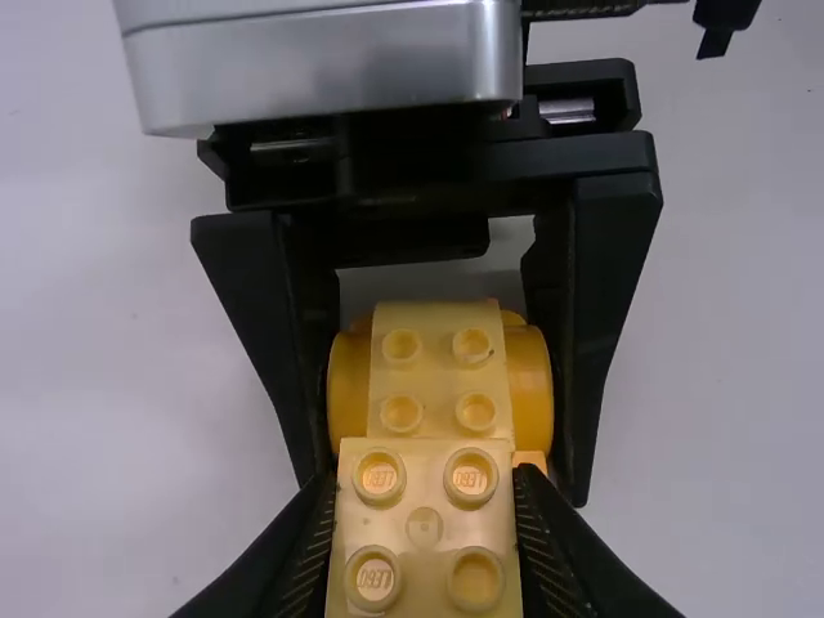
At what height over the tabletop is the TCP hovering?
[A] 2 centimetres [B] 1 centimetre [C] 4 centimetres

[C] 4 centimetres

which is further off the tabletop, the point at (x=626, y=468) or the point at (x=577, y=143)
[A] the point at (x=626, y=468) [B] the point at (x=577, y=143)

[B] the point at (x=577, y=143)

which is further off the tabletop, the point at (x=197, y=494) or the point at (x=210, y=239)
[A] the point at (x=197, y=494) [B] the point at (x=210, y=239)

[B] the point at (x=210, y=239)

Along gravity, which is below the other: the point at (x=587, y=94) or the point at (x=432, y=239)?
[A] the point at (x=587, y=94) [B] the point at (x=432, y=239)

[B] the point at (x=432, y=239)

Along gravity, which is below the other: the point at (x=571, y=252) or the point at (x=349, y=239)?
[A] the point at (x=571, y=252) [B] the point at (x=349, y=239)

[B] the point at (x=349, y=239)

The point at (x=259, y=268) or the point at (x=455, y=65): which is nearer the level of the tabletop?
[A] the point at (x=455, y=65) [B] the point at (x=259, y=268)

[B] the point at (x=259, y=268)

